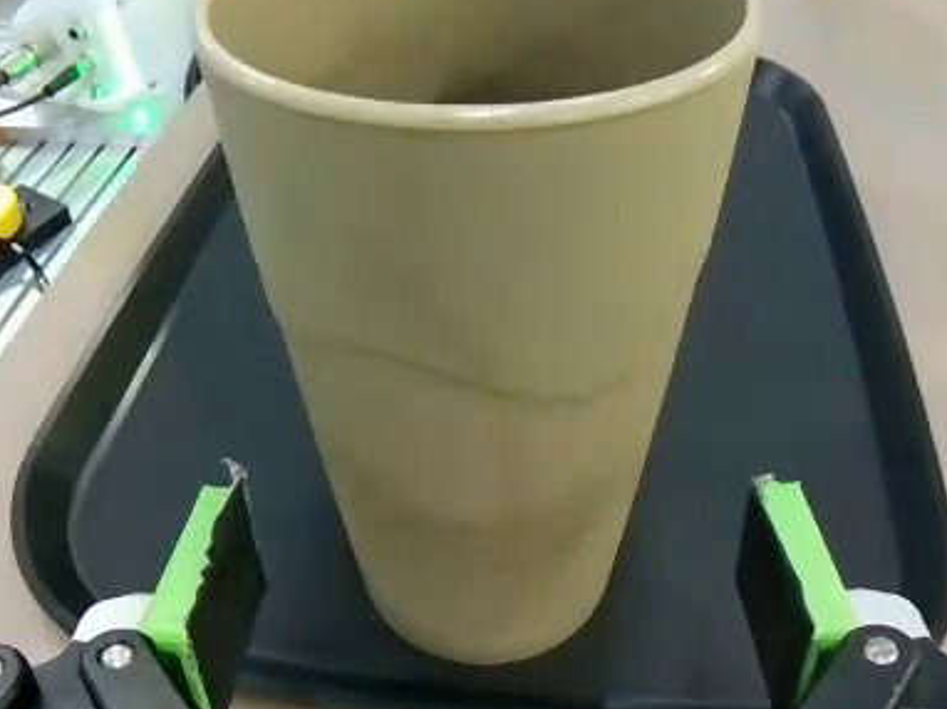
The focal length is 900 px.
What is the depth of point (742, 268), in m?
0.323
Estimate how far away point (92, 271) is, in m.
0.330
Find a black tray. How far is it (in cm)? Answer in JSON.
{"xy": [797, 385], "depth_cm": 27.7}
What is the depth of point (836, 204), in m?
0.343
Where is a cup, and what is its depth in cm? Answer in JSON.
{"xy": [509, 283], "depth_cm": 11.7}
